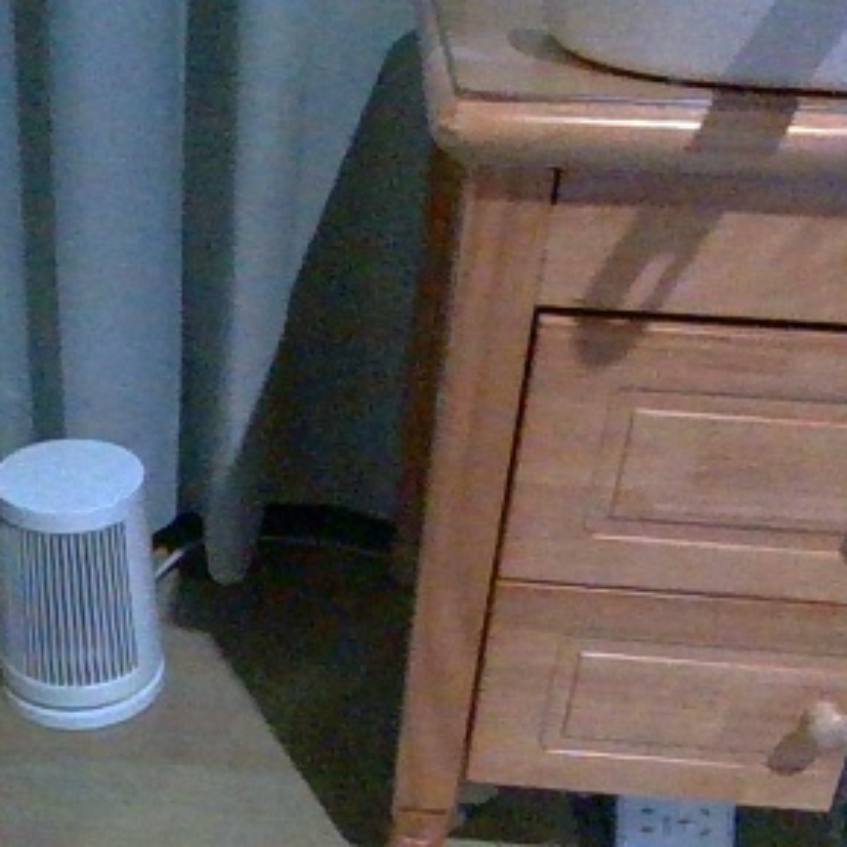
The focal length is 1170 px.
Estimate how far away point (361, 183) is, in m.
0.90
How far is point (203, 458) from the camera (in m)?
1.00
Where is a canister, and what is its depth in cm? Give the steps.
Location: (74, 578)
Opposite edges: (72, 439), (84, 726)
Apparent size = sqrt((84 - 72)**2 + (726 - 439)**2) = 287 px
True size ~ 22.1 cm
Depth = focal length * true size / apparent size = 1170 * 22.1 / 287 = 90.1 cm
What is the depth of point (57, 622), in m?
0.86
